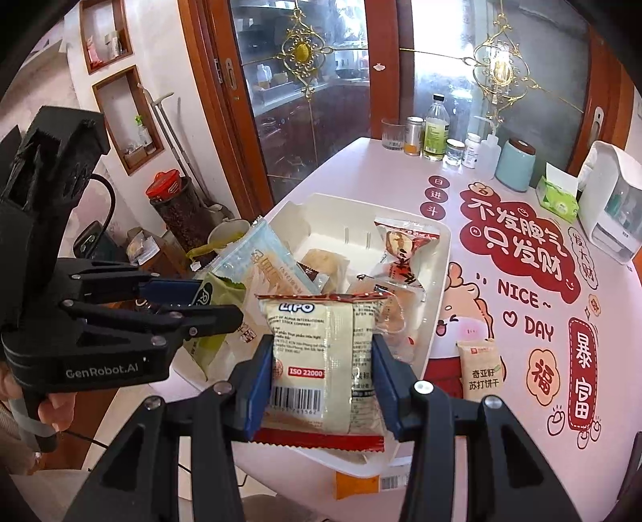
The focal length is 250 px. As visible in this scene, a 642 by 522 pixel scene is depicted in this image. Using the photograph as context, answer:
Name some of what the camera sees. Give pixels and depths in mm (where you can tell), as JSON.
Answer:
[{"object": "white tray", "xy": [437, 257]}, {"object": "beige soda-cracker packet", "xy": [479, 369], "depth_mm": 244}, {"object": "orange packet", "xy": [357, 482], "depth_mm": 184}, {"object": "green pineapple-cake packet", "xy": [218, 297]}, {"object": "large blue-edged cracker bag", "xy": [261, 261], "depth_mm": 264}]

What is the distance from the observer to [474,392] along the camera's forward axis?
228mm

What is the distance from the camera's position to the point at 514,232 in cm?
39.8

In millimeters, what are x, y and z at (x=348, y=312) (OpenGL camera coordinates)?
(12, -17, -113)

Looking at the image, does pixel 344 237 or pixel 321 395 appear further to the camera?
pixel 344 237

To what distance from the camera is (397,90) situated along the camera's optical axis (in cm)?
54.5

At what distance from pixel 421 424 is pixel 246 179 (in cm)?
132.2

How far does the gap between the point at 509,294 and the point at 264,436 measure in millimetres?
404

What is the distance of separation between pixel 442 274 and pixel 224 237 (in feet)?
4.464

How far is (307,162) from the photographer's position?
97.9cm

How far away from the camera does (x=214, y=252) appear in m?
1.330

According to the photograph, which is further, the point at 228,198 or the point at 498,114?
the point at 228,198

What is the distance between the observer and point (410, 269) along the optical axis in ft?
1.005

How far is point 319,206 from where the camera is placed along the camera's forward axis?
0.380 m

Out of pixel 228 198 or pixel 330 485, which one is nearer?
pixel 330 485

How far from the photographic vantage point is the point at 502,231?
0.404m

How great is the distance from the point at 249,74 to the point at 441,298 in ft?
3.475

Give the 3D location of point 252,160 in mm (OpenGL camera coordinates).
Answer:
(-348, 575, -1092)
